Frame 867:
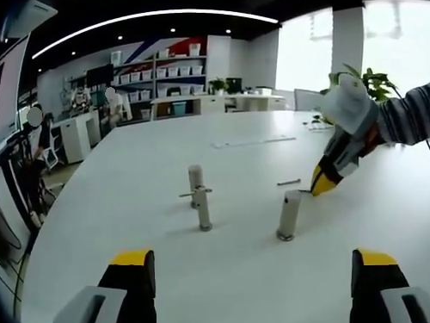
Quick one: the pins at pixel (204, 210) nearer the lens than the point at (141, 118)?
yes
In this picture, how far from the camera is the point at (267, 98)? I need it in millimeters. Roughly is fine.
3181 millimetres
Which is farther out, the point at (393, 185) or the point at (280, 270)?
the point at (393, 185)
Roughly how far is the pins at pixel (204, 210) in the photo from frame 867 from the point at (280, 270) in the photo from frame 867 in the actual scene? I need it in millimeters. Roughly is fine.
115 millimetres
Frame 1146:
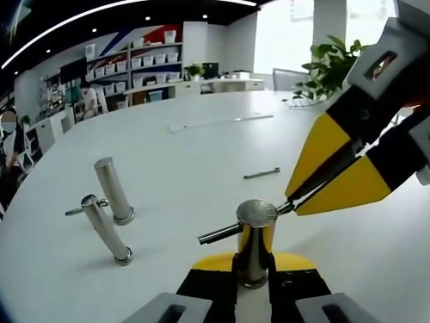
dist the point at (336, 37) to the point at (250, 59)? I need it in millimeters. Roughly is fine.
2622 millimetres
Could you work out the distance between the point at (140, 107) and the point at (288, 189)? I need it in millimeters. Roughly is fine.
886 millimetres
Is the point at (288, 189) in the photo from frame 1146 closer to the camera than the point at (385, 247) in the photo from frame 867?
yes
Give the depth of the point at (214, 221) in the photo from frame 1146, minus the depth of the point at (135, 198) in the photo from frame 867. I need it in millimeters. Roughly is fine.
-142 millimetres
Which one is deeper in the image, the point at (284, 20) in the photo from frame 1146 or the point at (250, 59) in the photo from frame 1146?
the point at (250, 59) in the photo from frame 1146
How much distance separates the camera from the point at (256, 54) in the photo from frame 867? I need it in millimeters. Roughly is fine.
4913 millimetres
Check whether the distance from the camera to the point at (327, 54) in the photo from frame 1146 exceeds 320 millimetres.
yes
